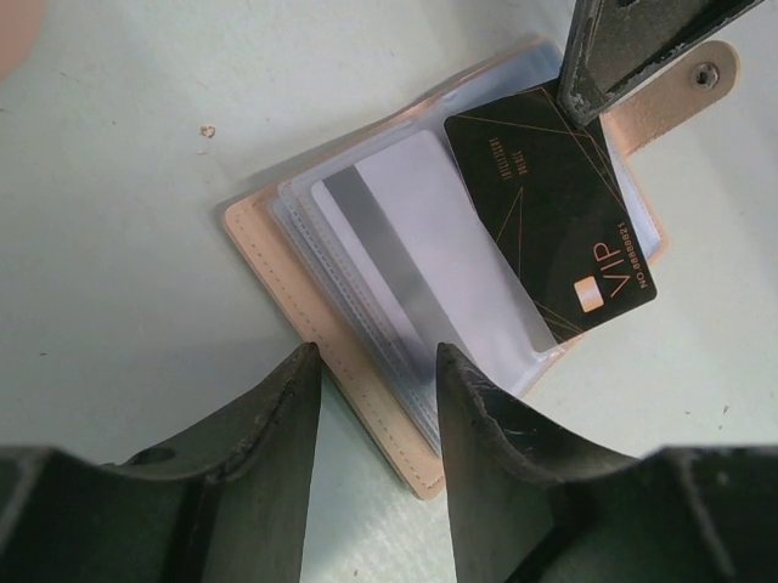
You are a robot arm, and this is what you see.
Input: Quick check: is the end effector to the left of the tan card holder located at column 693, row 84? Return JSON.
Output: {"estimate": true}
Input: gripper left of the black VIP card? Return JSON.
Output: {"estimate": true}
Input: Does the gripper undershoot the black VIP card with its fingertips when it advances 12 cm in its pointing direction? Return JSON.
Output: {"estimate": false}
